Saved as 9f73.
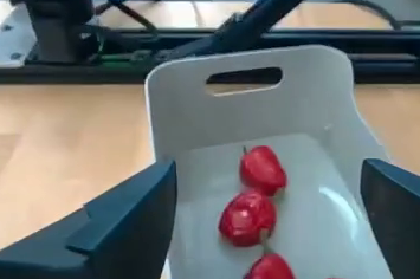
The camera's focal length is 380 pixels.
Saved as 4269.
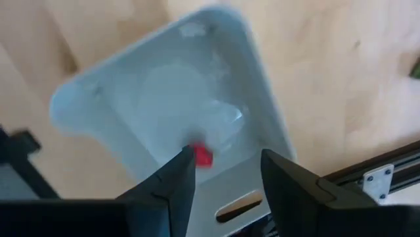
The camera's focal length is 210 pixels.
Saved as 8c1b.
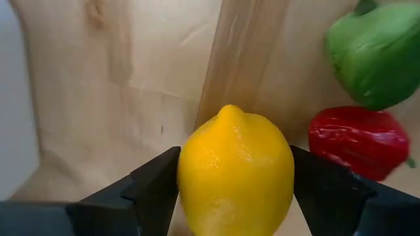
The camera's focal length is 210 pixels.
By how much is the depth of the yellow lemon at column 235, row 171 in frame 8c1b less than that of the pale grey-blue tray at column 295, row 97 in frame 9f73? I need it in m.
0.217 m
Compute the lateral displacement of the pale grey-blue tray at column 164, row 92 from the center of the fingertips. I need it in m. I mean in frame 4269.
left 0.061 m
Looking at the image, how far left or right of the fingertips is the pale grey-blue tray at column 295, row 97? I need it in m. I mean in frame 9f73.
right 0.034 m
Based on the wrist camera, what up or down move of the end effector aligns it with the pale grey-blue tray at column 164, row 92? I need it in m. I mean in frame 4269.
up 0.004 m
